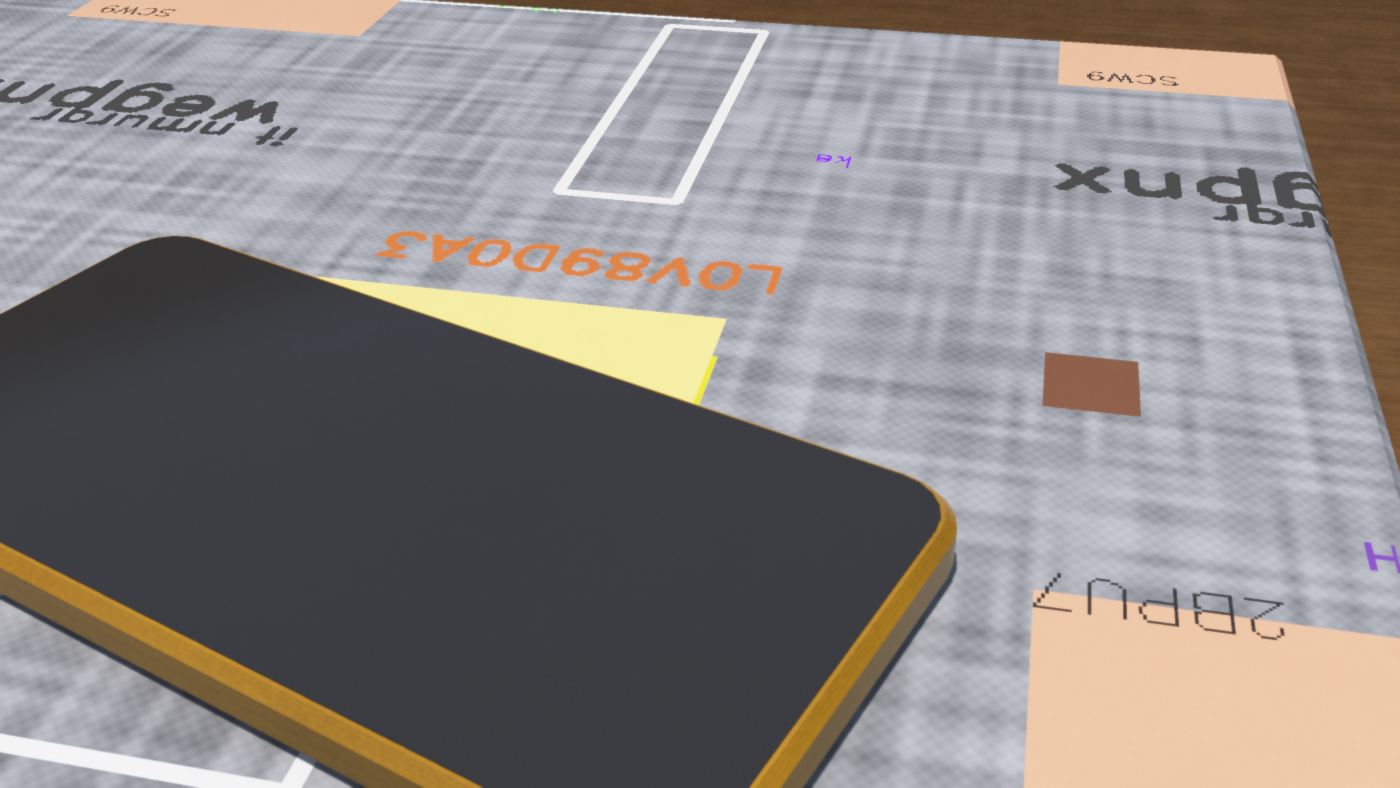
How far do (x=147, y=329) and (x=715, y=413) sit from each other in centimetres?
8.6

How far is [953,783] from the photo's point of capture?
14.9 cm

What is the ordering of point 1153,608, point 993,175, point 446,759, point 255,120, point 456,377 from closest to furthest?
point 446,759, point 1153,608, point 456,377, point 993,175, point 255,120

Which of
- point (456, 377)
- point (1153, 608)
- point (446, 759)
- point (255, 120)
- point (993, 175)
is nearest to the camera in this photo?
point (446, 759)

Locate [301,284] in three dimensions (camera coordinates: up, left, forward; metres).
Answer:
(0.017, 0.061, 0.220)

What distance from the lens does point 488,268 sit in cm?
24.0

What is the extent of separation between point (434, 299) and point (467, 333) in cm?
2.7

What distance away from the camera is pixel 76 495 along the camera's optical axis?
178 mm

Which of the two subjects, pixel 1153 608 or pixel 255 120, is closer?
pixel 1153 608

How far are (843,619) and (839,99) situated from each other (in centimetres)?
16.3

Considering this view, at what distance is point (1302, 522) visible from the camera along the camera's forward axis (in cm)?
18.3

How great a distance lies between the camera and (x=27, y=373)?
20.1 centimetres

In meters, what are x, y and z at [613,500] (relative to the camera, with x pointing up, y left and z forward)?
(-0.013, 0.011, 0.176)

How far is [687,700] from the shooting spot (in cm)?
14.8

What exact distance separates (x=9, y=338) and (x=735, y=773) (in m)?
0.13

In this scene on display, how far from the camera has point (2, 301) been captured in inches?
9.20

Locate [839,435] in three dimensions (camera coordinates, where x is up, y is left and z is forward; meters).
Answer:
(-0.006, -0.019, 0.200)

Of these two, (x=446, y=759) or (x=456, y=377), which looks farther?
(x=456, y=377)

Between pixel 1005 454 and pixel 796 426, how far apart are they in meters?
0.03

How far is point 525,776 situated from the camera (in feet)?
0.46

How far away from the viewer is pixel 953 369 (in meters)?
0.21

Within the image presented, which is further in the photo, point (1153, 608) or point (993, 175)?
point (993, 175)

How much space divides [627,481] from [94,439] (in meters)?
0.07
